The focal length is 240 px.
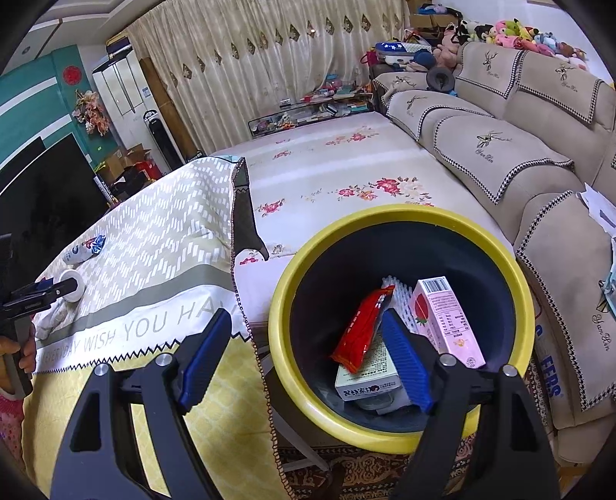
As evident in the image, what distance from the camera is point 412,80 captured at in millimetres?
1361

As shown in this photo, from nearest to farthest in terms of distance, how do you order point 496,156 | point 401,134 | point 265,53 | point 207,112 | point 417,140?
point 496,156
point 417,140
point 401,134
point 265,53
point 207,112

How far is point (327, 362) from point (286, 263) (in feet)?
2.06

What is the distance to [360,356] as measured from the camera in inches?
8.90

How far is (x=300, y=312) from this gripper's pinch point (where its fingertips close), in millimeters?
97

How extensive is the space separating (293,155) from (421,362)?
1.68 m

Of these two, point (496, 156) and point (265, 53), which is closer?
point (496, 156)

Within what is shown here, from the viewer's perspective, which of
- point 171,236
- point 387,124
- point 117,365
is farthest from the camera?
point 387,124

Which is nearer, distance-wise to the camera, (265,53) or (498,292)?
(498,292)

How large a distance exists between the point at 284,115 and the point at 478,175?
2.00 meters

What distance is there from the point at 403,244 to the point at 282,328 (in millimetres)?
164

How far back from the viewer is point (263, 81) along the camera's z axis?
2.10 m

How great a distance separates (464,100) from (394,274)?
1.73 m

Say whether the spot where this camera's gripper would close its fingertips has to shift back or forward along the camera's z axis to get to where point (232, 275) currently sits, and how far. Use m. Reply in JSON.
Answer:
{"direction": "forward", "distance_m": 0.076}

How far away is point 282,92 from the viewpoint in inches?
87.30

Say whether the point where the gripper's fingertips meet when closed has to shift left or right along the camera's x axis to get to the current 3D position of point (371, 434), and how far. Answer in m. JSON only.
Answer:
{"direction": "right", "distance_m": 0.041}

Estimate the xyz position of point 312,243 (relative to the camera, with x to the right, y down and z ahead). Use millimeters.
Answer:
(7, -8, 237)

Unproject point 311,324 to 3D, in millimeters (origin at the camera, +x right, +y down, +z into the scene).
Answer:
(6, 77, 244)

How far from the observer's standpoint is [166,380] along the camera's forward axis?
0.199 ft

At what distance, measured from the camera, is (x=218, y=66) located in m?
1.84

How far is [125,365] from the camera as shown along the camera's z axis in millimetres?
136

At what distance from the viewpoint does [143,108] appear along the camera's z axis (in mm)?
1655

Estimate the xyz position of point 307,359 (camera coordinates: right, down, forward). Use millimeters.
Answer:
(2, 106, 216)

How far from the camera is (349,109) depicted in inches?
78.19

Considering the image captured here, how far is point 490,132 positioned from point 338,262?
1024 mm

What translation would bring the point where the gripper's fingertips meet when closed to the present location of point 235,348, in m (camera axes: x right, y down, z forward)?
(-0.047, 0.027, 0.012)

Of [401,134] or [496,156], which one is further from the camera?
[401,134]
